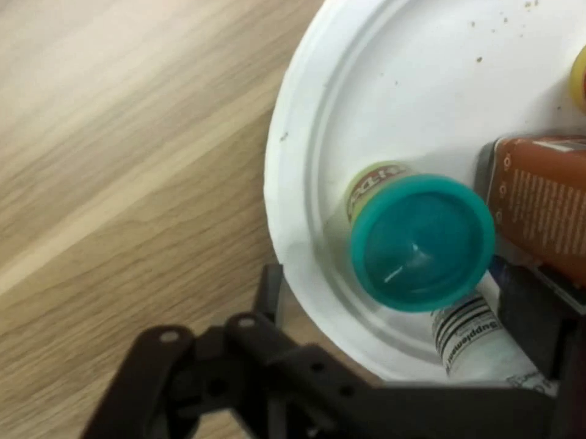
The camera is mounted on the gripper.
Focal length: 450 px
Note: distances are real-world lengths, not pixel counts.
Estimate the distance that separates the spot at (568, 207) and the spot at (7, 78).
Around 214 mm.
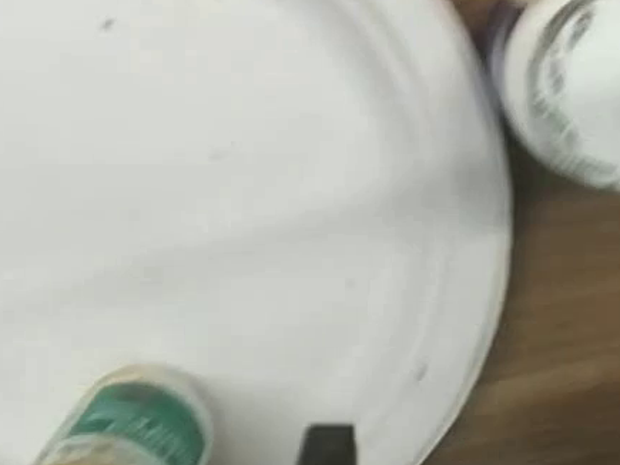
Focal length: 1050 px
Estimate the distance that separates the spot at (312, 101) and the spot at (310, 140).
Around 11 mm.
